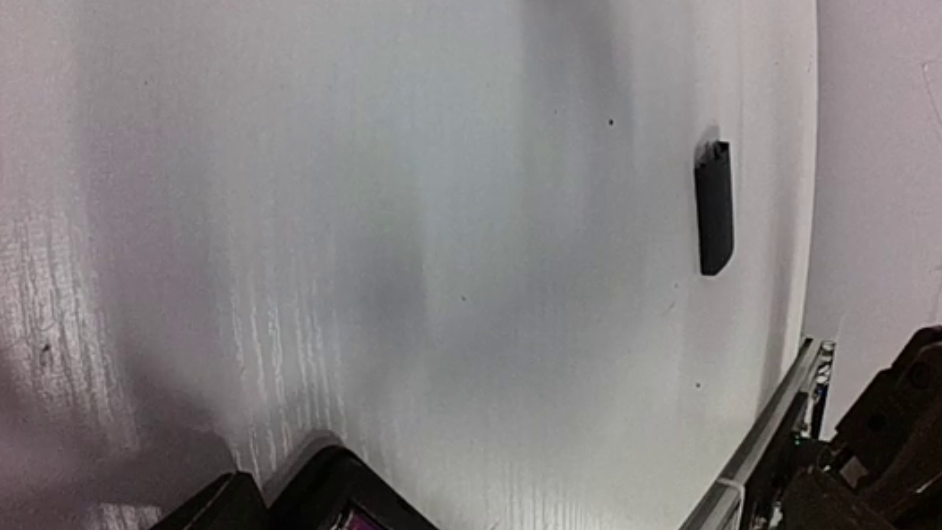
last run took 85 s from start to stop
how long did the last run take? 85 s
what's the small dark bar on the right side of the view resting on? the pale, shiny surface
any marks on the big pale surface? It has streaky glossy reflections and a few tiny dark specks.
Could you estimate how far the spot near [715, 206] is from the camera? 10.8 inches
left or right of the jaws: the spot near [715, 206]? right
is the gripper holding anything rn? nothing that I can see
